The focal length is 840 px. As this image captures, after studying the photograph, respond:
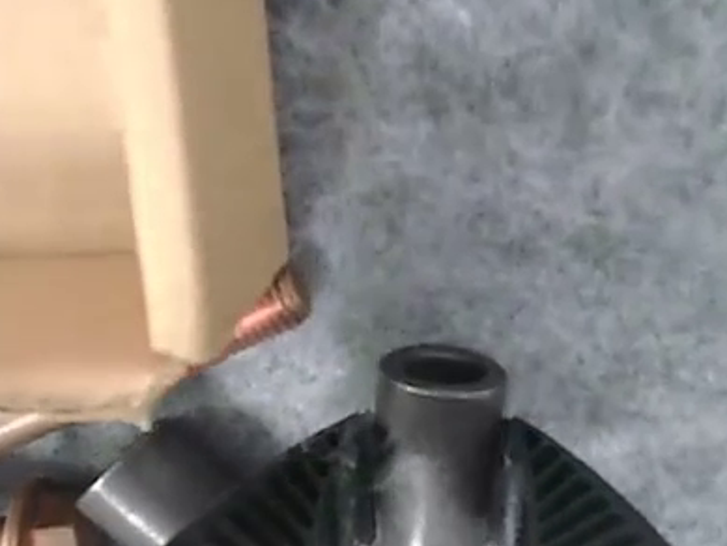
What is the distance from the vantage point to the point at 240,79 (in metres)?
0.098

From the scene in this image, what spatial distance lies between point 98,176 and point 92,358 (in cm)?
4.4

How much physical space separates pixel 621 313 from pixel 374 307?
36 mm

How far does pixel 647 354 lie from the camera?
11.9 cm

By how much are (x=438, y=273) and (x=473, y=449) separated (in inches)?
1.07

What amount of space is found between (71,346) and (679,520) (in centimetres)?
9.0

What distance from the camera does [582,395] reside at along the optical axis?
0.122 metres

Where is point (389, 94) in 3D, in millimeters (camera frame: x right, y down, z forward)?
(4, -24, 117)

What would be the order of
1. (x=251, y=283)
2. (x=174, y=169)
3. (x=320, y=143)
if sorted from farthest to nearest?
(x=320, y=143)
(x=251, y=283)
(x=174, y=169)

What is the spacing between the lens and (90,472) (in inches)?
5.53

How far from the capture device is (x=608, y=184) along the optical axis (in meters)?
0.114

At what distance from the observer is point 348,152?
0.120 m

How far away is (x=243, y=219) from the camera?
97 mm

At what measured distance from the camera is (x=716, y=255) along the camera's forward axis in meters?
0.114

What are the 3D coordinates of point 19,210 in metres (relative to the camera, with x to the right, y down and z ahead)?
(-0.050, -0.009, 0.130)

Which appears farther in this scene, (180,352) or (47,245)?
(47,245)

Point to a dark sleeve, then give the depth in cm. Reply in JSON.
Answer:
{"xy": [438, 515], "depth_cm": 10.9}

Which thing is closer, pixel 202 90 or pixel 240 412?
pixel 202 90
